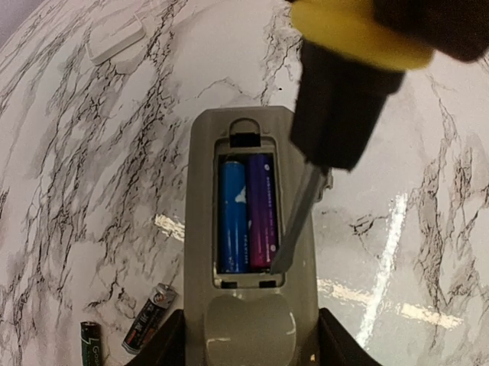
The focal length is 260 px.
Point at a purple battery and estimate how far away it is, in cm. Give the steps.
Location: (262, 215)
Endpoints: (260, 154), (264, 268)
Span in the image = √((264 − 260)² + (268 − 154)²) = 114 px
True span ≈ 4.3 cm
Distance from the camera = focal length × true span ÷ span in the image = 260 × 4.3 ÷ 114 = 9.8 cm
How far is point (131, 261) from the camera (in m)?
0.126
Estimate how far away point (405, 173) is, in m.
0.127
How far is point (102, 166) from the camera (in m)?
0.147
